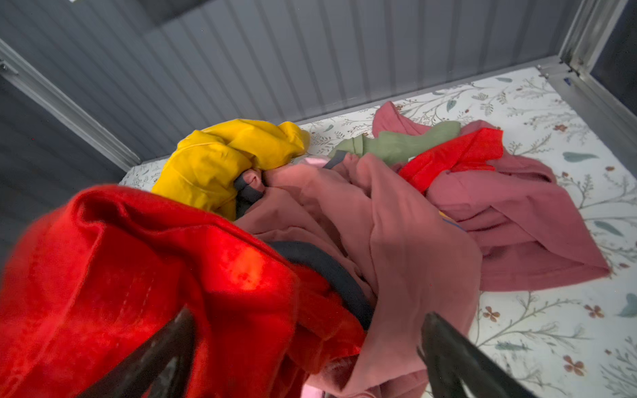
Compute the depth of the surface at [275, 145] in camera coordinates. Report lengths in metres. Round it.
Approximately 0.32 m.
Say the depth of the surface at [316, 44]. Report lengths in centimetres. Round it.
Approximately 47 cm.
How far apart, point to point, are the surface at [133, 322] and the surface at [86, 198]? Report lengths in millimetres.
Approximately 46 mm.
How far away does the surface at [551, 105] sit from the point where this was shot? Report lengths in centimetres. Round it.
Approximately 37 cm.
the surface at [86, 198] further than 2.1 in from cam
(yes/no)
Yes.
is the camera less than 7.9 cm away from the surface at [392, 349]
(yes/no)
No.
